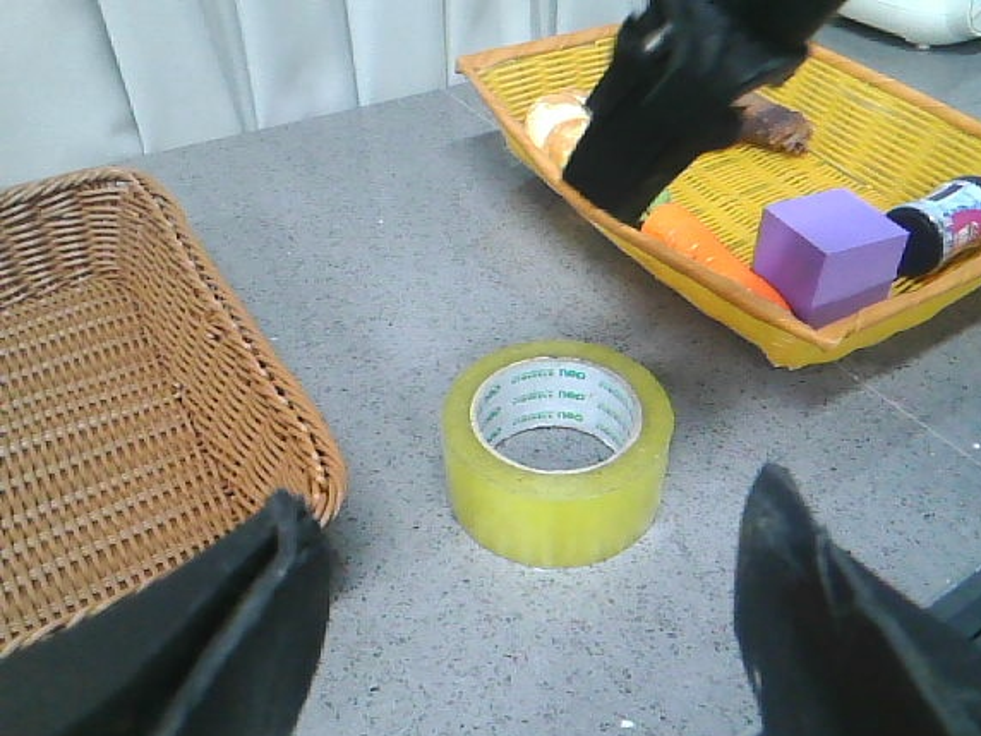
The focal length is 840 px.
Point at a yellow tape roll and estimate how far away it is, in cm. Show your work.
Pixel: (535, 515)
Edges: (445, 452), (666, 452)
Size in the image = 666 - 445 = 221 px
Physical size ≈ 10.0 cm
Depth = focal length × physical size / size in the image = 840 × 10.0 / 221 = 38.0 cm
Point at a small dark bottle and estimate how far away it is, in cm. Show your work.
Pixel: (962, 215)
Edges: (929, 192), (959, 252)
Size in the image = √((959 - 929)² + (252 - 192)²) = 67 px
Physical size ≈ 4.3 cm
Depth = focal length × physical size / size in the image = 840 × 4.3 / 67 = 53.9 cm
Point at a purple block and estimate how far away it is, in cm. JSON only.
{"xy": [829, 249], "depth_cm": 46.7}
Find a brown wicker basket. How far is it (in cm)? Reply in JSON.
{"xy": [155, 416], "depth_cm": 43.9}
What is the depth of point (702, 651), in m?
0.359
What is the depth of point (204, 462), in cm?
41.7
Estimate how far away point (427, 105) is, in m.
0.781
